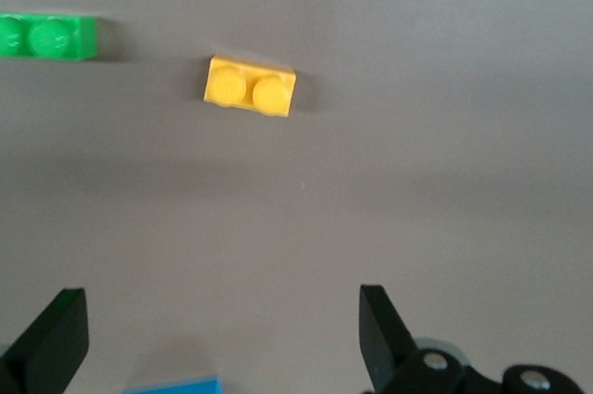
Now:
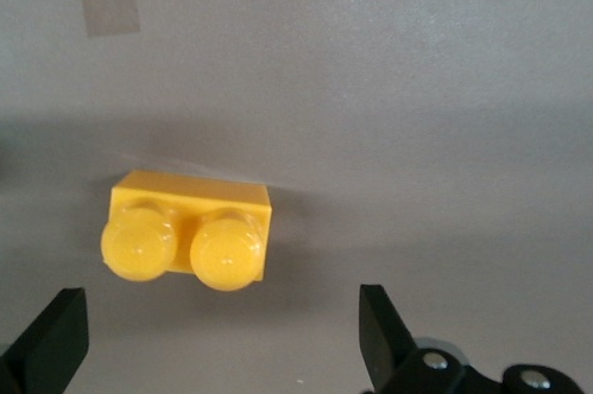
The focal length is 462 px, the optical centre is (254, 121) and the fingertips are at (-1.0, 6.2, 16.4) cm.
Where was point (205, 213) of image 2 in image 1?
[260, 76]
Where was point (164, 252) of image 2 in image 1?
[240, 92]
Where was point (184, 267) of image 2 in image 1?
[249, 102]
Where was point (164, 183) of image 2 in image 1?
[237, 61]
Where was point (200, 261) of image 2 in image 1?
[258, 98]
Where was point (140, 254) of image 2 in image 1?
[228, 91]
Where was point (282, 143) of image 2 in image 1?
[304, 44]
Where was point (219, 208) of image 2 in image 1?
[267, 74]
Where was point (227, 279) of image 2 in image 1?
[271, 108]
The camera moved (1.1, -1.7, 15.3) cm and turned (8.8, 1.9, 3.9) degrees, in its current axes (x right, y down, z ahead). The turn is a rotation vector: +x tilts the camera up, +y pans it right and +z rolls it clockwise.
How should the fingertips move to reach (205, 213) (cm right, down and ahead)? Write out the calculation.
In image 1: (260, 76)
Lens distortion: small
With the camera's turn undone = (260, 76) rotated by (-8.8, -1.9, -3.9) degrees = (244, 147)
Disparity in y = 147 - 213 = -66 px
Pixels from centre = 147 - 121 = 26 px
Depth = (focal length * move down - pixels from centre * move ahead) / disparity = (462 * (-1.7) - 26 * 15.3) / (-66) = (-785.4 - 397.8) / (-66) = -1183.2 / (-66) = 17.9 cm
Right of the camera = (x - centre x) * depth / focal length = (205 - 254) * 17.9 / 462 = -1.9 cm
Down from the camera = (y - centre y) * depth / focal length = (213 - 121) * 17.9 / 462 = 3.6 cm
Offset = (right, down, depth) - fingertips = (-1.9, 3.6, 17.9) - (-1.0, 6.2, 16.4) = (-0.9, -2.6, 1.5) cm
Would closing now pinch that exact spot? no
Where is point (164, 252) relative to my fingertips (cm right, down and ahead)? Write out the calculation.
In image 1: (240, 92)
Lens distortion: small
With the camera's turn undone = (240, 92) rotated by (-8.8, -1.9, -3.9) degrees = (225, 165)
Disparity in y = 165 - 252 = -87 px
Pixels from centre = 165 - 121 = 44 px
Depth = (focal length * move down - pixels from centre * move ahead) / disparity = (462 * (-1.7) - 44 * 15.3) / (-87) = (-785.4 - 673.2) / (-87) = -1458.6 / (-87) = 16.8 cm
Right of the camera = (x - centre x) * depth / focal length = (164 - 254) * 16.8 / 462 = -3.3 cm
Down from the camera = (y - centre y) * depth / focal length = (252 - 121) * 16.8 / 462 = 4.8 cm
Offset = (right, down, depth) - fingertips = (-3.3, 4.8, 16.8) - (-1.0, 6.2, 16.4) = (-2.3, -1.4, 0.4) cm
Would closing now pinch that exact spot? maybe
